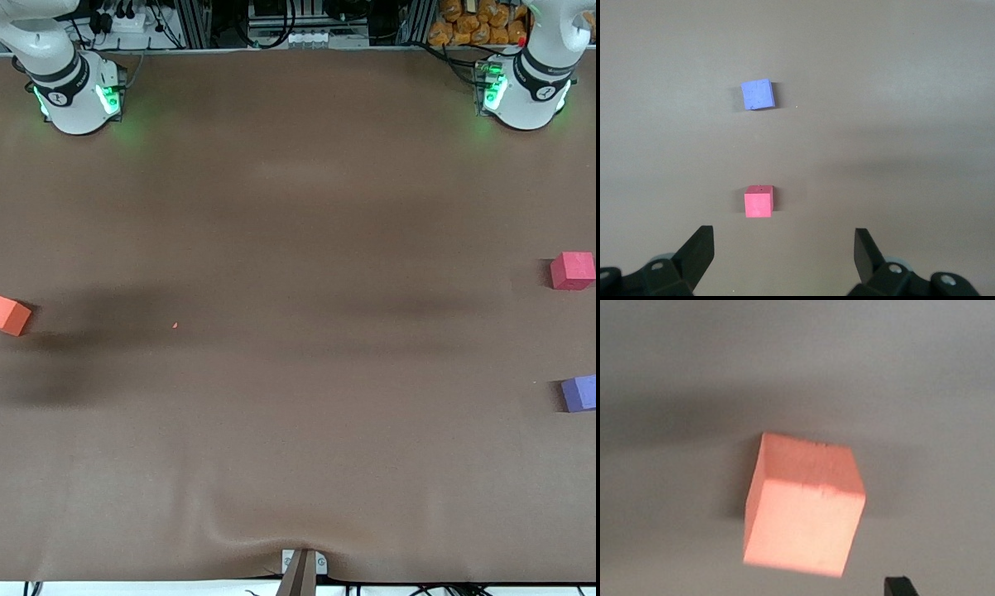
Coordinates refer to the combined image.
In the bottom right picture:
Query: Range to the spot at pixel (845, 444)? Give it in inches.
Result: 13 in.
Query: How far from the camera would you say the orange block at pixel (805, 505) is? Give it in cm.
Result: 28 cm.
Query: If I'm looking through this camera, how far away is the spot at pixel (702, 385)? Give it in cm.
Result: 31 cm.
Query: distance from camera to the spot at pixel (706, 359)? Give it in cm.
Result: 30 cm.
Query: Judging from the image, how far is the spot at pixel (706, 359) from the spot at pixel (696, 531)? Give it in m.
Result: 0.13 m.
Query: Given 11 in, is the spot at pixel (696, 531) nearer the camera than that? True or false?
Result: False.
